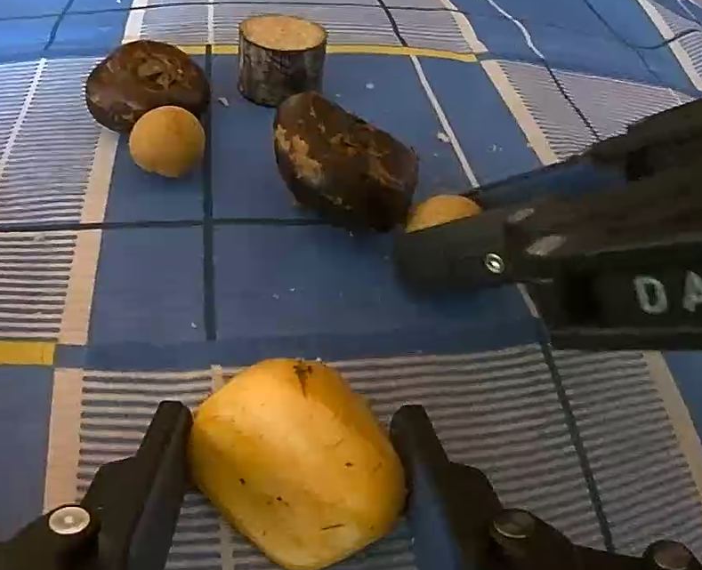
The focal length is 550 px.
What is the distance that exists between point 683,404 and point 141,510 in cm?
15.4

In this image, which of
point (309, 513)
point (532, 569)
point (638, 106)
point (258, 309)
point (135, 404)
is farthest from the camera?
point (638, 106)

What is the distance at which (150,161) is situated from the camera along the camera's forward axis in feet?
0.526

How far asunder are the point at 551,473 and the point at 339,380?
66 millimetres

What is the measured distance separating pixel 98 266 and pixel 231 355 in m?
0.049

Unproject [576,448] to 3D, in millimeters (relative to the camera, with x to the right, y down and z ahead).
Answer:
(61, 44, 133)

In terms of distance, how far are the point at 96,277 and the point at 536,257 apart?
116 mm

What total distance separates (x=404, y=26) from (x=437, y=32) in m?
0.018

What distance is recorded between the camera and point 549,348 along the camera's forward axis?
0.153 meters

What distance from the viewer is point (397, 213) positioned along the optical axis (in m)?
0.156

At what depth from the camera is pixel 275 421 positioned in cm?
9.8

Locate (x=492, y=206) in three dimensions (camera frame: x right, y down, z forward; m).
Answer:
(0.043, -0.023, 0.159)

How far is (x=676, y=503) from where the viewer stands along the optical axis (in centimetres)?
12.5

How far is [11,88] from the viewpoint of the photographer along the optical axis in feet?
0.617

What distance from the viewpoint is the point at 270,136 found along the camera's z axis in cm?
19.3

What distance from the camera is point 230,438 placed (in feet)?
0.327

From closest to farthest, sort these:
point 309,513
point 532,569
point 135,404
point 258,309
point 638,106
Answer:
point 532,569 → point 309,513 → point 135,404 → point 258,309 → point 638,106

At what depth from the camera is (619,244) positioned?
0.239 feet

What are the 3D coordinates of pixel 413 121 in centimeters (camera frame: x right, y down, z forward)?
(2.6, -6.5, 21.0)

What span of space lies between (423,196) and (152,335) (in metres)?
0.101

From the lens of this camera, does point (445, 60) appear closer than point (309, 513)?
No
